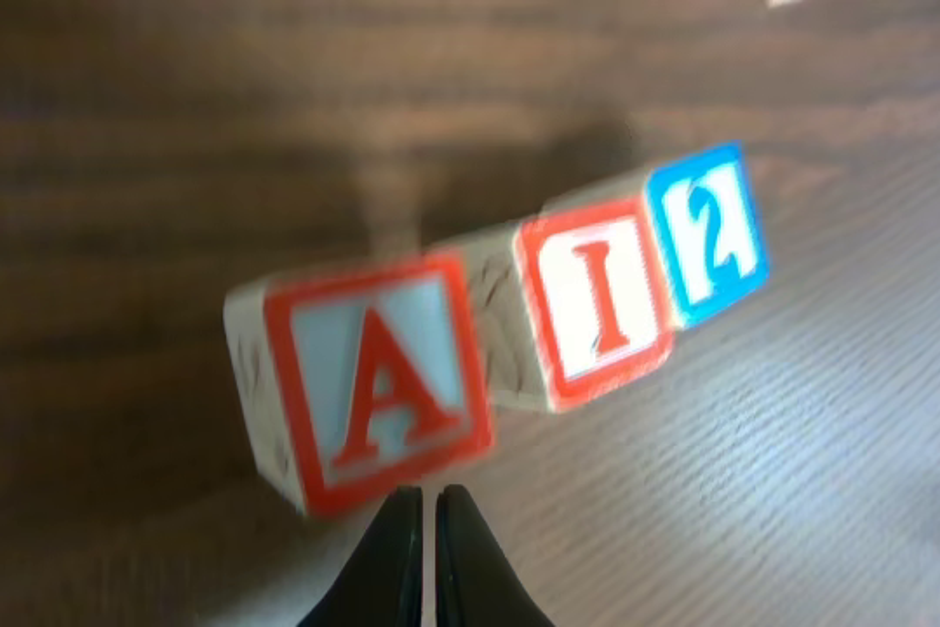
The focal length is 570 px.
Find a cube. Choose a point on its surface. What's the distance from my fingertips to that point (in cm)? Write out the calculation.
Where the fingertips would meet: pixel (420, 514), depth ≈ 9.5 cm
Cube: pixel (354, 349), depth ≈ 7.4 cm
Forward = object depth - fingertip depth = 7.4 - 9.5 = -2.1 cm
Right of the fingertips ≈ -0.8 cm
Down from the fingertips ≈ -2.9 cm
Total distance = √(forward² + right² + down²) = √((-2.1)² + (-0.8)² + (-2.9)²) = 3.7 cm
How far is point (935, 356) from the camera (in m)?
0.222
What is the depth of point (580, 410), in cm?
13.3
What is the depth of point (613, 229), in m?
0.097
